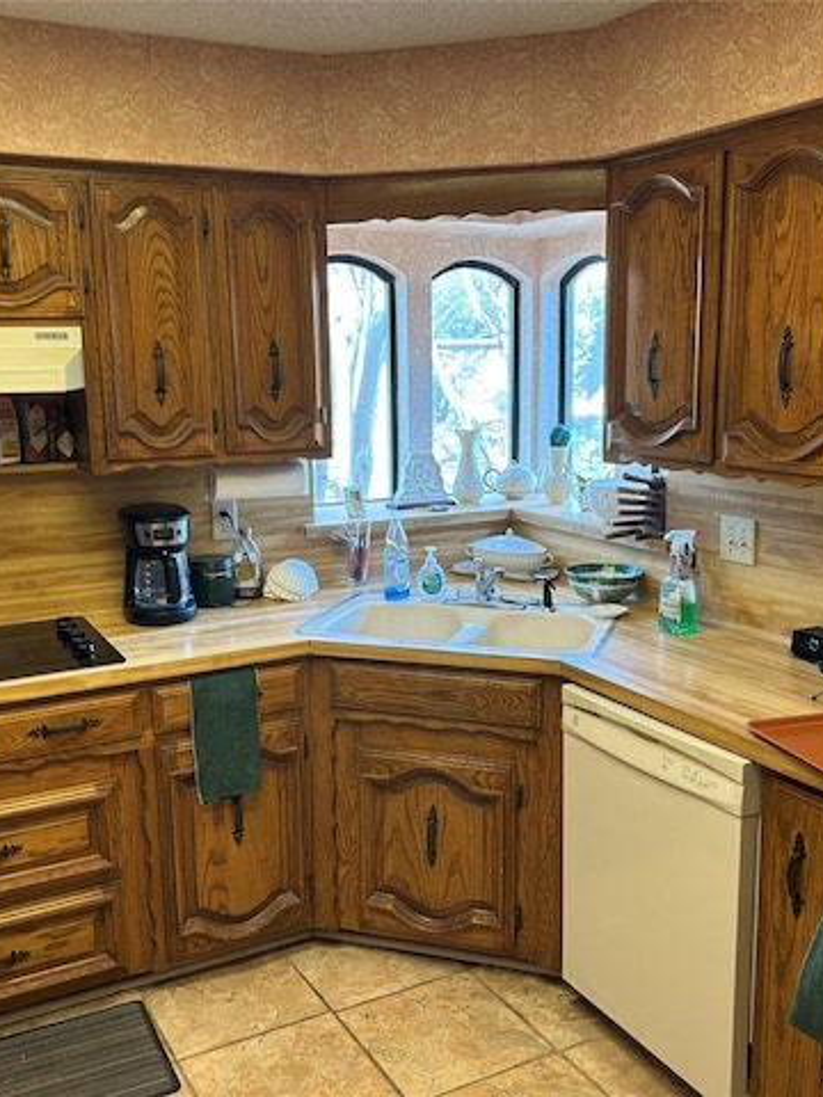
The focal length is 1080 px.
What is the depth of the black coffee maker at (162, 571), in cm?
297.5
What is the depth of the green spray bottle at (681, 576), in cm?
277.3
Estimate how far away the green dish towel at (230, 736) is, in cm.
270.9
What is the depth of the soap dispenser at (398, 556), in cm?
323.2
